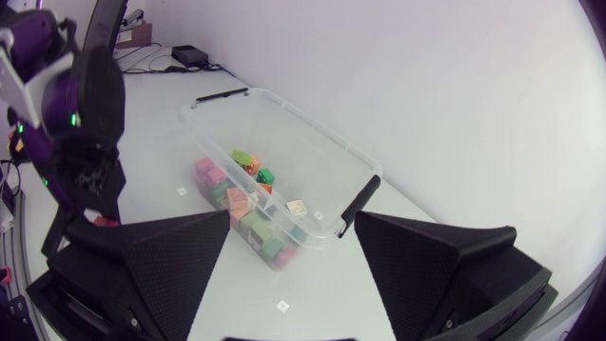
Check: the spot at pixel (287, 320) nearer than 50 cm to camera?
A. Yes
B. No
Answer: A.
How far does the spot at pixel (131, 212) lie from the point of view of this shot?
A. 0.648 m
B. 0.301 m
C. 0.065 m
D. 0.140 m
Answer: B.
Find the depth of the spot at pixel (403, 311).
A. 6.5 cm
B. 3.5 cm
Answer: A.
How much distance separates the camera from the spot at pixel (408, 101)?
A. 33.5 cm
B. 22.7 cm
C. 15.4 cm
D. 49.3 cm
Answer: D.
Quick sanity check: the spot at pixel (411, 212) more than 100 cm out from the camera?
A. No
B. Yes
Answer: A.
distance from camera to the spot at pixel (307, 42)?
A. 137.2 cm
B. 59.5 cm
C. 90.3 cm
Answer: B.
